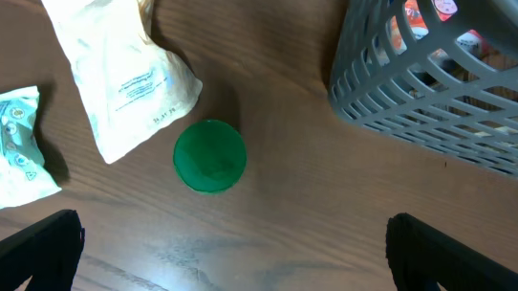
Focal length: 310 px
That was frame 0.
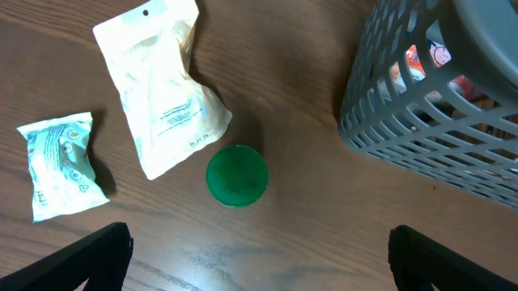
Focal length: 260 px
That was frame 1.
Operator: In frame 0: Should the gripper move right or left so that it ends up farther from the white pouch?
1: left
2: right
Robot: 2: right
